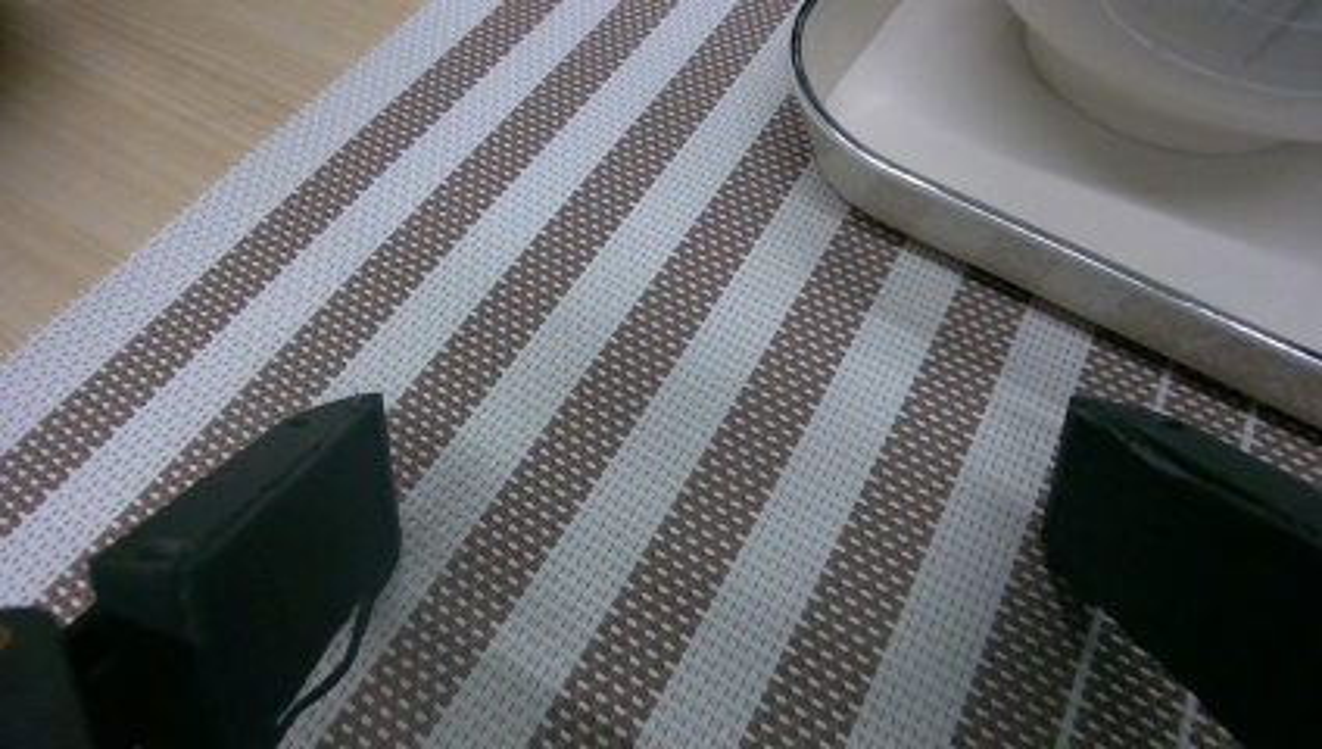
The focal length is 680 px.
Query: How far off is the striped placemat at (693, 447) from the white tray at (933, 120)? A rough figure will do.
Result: around 8 centimeters
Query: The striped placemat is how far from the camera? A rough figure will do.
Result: around 10 centimeters
